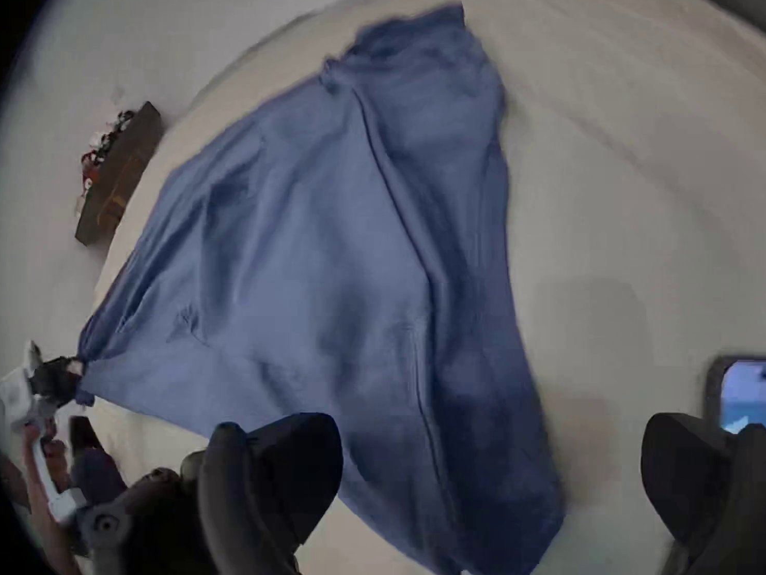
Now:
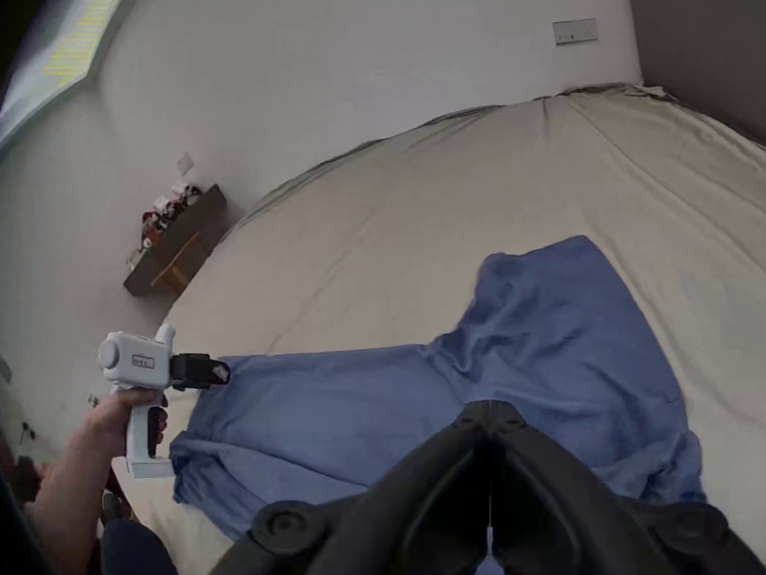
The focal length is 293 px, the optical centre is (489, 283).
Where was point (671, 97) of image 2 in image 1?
out of view
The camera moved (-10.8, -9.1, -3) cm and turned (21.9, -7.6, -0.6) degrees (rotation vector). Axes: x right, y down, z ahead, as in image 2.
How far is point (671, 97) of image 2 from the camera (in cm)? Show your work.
Same point in image 1: out of view, so can't triangulate
Depth by eye ≈ 72.2 cm
